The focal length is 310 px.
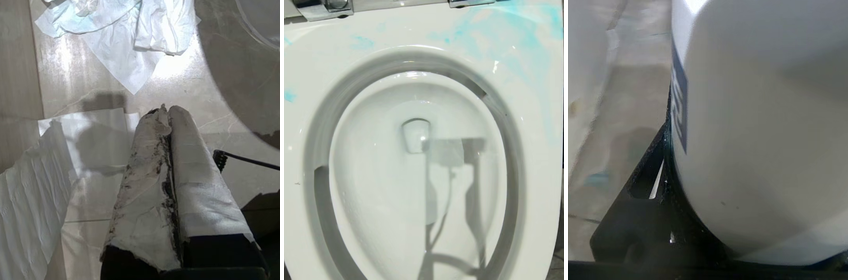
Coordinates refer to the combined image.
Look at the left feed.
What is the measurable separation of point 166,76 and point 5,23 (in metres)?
0.27

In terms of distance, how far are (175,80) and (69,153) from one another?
235mm

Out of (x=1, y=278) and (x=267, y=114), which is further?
(x=267, y=114)

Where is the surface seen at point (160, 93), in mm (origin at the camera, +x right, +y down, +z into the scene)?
(37, -84, 547)

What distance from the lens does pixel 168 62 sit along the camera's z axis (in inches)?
21.17

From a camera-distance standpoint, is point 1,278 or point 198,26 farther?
point 198,26

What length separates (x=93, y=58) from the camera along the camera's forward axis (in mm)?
542

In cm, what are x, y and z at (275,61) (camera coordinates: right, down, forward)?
(23.3, -13.5, 52.2)

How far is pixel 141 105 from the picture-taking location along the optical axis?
553 mm

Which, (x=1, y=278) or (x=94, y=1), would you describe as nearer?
(x=1, y=278)

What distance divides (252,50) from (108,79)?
0.26m

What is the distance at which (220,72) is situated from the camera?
533mm

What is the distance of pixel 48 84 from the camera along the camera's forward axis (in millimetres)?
550

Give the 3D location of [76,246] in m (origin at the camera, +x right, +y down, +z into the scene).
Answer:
(-0.130, 0.218, 0.627)

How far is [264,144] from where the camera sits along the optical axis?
1.781 feet

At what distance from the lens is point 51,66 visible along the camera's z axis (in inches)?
21.45

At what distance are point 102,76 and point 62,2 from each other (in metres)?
0.14

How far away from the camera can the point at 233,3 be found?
51.9 centimetres

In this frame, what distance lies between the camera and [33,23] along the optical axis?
0.53 meters

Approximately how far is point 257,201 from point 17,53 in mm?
485

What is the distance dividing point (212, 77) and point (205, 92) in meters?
0.03
